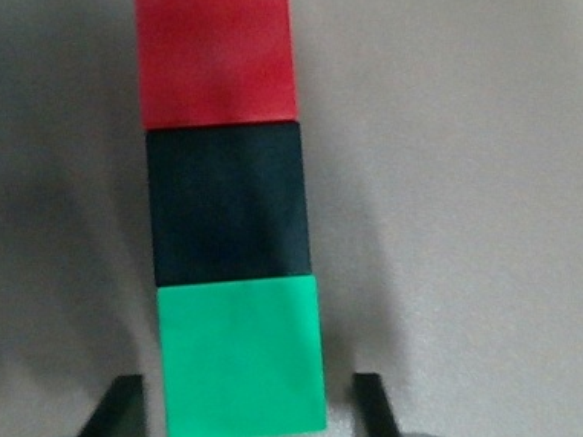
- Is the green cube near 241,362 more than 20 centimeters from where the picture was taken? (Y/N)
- N
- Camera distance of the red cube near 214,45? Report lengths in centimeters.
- I'd say 12.3 centimeters.
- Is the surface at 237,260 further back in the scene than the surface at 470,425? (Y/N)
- N
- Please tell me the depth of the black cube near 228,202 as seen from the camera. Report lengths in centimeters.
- The black cube near 228,202 sits about 12.5 centimeters away.
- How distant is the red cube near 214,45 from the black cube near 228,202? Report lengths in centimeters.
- Approximately 3.3 centimeters.
